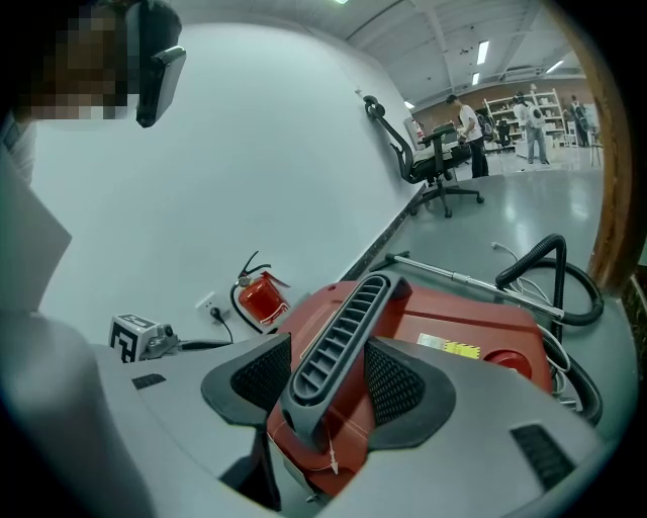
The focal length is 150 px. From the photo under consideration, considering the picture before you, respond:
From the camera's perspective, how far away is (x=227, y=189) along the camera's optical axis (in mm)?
487

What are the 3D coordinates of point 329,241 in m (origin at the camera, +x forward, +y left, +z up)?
(0.780, -0.013, 0.093)

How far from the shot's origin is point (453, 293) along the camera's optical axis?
0.495m

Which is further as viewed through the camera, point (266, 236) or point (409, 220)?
point (409, 220)

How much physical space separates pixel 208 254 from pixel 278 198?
13.97 inches

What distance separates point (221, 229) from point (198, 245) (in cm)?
10.0

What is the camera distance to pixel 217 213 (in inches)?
18.57

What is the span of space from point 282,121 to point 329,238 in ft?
2.133

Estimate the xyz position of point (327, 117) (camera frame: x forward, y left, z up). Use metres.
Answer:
(0.758, -0.003, 0.894)

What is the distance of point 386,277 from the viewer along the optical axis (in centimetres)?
12.2

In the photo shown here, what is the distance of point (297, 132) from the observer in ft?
2.121

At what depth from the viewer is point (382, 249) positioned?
1.057m

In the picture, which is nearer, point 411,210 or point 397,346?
point 397,346

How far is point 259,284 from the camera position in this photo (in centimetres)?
46.6

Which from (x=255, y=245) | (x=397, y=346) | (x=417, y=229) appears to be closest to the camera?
(x=397, y=346)

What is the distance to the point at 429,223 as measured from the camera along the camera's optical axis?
104.4 centimetres

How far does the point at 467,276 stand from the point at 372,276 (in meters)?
0.582
